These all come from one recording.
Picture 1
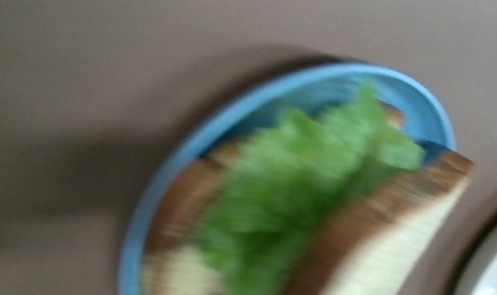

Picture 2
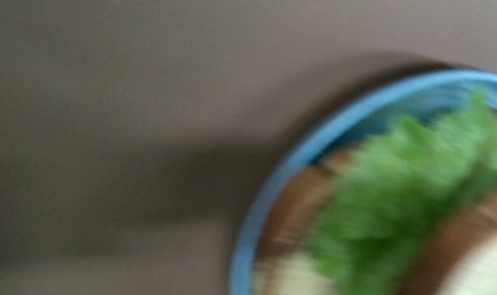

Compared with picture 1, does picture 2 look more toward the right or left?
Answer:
left
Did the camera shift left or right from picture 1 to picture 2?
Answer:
left
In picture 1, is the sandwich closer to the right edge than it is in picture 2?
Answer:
no
